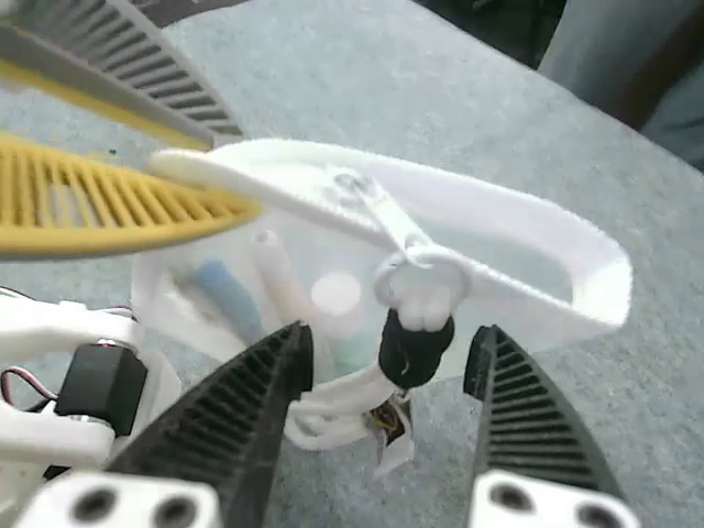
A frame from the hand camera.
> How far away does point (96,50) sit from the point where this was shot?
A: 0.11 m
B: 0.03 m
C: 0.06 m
A
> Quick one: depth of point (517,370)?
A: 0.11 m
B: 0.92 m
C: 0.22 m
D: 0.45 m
A
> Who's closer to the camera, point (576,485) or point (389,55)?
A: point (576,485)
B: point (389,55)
A
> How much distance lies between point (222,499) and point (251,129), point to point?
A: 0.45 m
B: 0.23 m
A
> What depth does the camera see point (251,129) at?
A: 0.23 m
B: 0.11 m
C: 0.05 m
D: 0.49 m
D
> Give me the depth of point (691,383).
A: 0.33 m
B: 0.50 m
A
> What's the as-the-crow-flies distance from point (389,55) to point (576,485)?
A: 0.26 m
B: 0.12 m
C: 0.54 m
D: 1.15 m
C
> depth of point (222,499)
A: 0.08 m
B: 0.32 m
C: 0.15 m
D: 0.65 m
A
